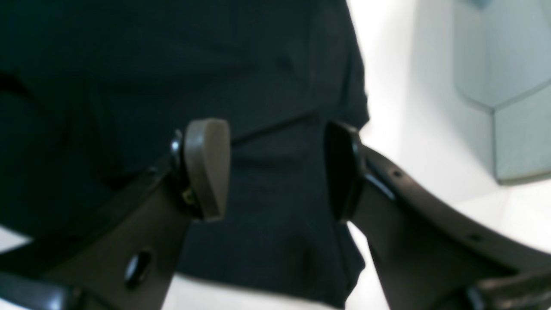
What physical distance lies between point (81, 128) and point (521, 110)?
0.46 m

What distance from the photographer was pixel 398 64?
299 millimetres

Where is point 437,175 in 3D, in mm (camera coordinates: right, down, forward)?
(182, 23, 265)

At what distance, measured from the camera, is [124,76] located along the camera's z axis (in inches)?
8.66

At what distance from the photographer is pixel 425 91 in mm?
296

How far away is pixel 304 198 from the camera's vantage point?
225 mm

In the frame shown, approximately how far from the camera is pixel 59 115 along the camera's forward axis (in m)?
0.20

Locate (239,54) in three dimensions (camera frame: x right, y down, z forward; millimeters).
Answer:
(-40, -108, 253)

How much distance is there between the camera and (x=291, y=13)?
0.931 ft

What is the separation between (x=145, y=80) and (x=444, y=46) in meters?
0.38

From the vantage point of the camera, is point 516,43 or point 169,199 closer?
point 169,199

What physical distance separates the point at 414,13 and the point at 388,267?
38.8 centimetres

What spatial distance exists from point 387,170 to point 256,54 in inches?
8.69

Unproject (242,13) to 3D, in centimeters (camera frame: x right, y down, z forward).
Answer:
(-3.9, -16.2, 26.9)

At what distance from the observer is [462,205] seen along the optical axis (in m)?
0.26

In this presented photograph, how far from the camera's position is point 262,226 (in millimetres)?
210

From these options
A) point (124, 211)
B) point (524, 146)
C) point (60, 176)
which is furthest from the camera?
point (524, 146)

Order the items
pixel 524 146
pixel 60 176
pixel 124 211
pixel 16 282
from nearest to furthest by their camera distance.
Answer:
pixel 16 282, pixel 124 211, pixel 60 176, pixel 524 146

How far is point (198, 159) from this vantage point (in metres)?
0.08

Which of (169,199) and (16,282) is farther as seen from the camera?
(169,199)

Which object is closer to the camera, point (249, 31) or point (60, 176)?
point (60, 176)

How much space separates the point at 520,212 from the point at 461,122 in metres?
0.12

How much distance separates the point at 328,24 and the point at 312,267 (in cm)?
27.6
